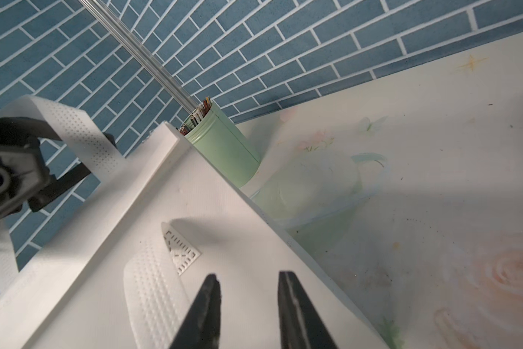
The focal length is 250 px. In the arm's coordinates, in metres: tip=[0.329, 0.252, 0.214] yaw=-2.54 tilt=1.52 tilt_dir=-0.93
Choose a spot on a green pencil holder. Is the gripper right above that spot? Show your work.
Green pencil holder: pixel (214, 136)
Going straight down, the gripper lands: below the picture
Offset right in the picture ≈ -0.142 m
Offset up in the picture ≈ 0.369 m
Picture right, in the arm's axes = (cos(yaw), sin(yaw)) = (cos(-2.54), sin(-2.54)) = (-0.824, -0.566)
Picture up, in the arm's axes = (-sin(yaw), cos(yaw)) = (0.566, -0.824)
Move = offset right · picture right + offset up · picture up = -0.142 · (-0.824, -0.566) + 0.369 · (0.566, -0.824) = (0.326, -0.224) m
Target = tip + move = (0.329, 0.252) + (0.326, -0.224) = (0.655, 0.028) m
Distance to move = √(0.326² + (-0.224)²) = 0.396 m
Lined up (within 0.02 m)? 0.396 ≥ 0.02, so no
